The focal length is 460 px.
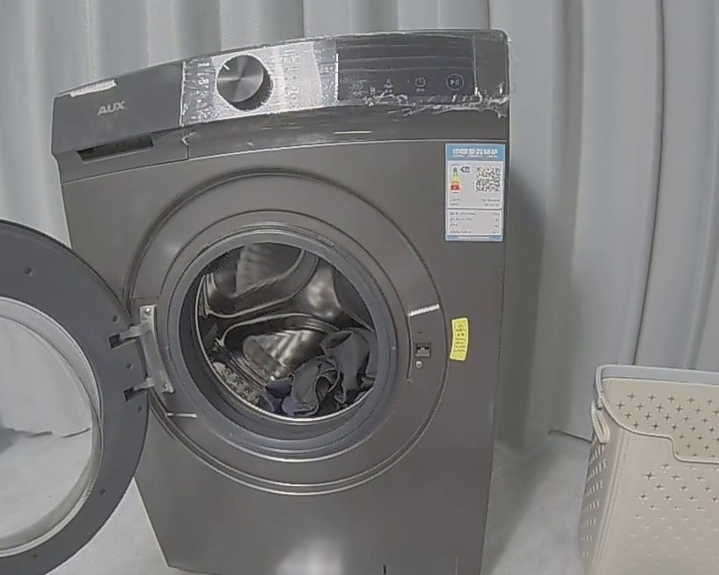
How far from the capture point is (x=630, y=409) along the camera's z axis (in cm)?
76.3

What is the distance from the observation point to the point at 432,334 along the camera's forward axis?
0.566 meters

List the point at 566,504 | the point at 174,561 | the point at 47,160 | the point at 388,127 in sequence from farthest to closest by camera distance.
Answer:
1. the point at 47,160
2. the point at 566,504
3. the point at 174,561
4. the point at 388,127

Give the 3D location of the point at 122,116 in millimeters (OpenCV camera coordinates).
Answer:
(-299, -225, 550)

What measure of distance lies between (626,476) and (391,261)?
0.464 metres

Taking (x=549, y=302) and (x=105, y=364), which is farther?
(x=549, y=302)

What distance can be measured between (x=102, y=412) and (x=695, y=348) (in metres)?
1.284

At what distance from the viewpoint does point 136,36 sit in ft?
3.403

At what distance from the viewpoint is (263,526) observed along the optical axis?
0.676 meters

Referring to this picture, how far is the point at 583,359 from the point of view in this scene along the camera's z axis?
1.061 metres

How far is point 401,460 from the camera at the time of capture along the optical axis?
60.8 cm

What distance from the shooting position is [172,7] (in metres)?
0.947

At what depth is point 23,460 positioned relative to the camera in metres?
1.178

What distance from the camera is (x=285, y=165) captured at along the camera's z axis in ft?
1.770

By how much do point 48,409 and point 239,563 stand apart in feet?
3.074

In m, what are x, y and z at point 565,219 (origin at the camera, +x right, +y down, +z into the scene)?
(0.465, -0.168, 0.998)

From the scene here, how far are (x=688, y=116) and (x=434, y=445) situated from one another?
3.131 ft

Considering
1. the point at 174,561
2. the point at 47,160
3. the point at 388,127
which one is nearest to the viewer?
the point at 388,127

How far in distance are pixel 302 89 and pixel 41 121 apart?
0.941 metres

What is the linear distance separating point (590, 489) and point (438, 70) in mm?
708

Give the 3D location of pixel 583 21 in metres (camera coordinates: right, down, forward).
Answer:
(0.480, -0.618, 0.913)

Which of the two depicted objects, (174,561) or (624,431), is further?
(174,561)

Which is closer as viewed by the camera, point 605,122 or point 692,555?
point 692,555
